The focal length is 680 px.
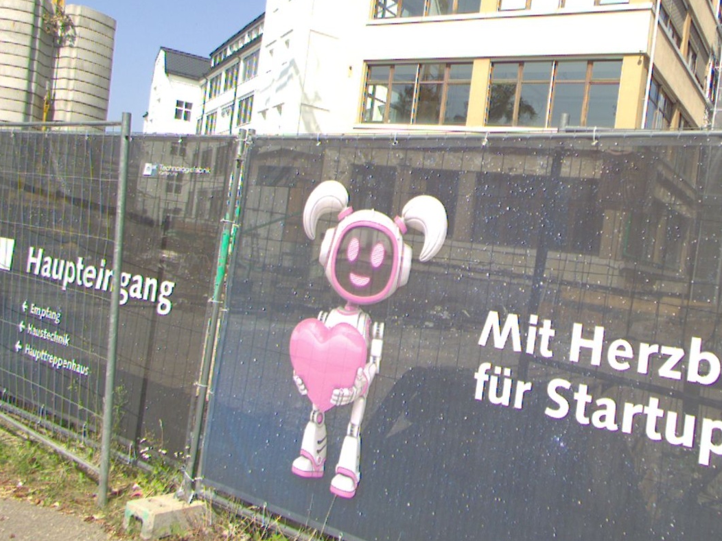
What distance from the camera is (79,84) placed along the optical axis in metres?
19.9

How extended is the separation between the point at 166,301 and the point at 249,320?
27.1 inches

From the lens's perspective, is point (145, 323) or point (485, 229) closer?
point (485, 229)

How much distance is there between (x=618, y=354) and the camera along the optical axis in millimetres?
2309

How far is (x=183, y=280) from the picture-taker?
3940 mm

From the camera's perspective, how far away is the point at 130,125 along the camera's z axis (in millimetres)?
3739

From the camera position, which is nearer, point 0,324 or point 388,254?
point 388,254

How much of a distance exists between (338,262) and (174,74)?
82.8 metres

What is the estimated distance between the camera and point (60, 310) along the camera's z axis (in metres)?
4.66

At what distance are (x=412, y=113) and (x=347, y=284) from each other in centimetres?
2482

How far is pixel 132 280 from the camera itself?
426 cm

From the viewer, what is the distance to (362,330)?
307cm

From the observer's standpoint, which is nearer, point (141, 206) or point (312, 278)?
point (312, 278)

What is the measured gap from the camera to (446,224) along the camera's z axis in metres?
2.85

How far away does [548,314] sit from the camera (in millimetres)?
2515

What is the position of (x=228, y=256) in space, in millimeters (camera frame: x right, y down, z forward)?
(-670, -71, 3677)

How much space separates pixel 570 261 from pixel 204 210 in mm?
2192

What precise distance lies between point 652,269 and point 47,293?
12.8 feet

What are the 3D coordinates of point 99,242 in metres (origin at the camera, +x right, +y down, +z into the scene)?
(-1.58, -0.17, 4.50)

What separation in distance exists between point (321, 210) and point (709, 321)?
1.86 meters

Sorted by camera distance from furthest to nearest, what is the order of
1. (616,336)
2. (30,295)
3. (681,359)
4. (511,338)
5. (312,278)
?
(30,295) → (312,278) → (511,338) → (616,336) → (681,359)

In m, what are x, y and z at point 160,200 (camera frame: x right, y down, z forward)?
(-1.12, -0.39, 4.12)

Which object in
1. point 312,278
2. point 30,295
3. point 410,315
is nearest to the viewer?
point 410,315
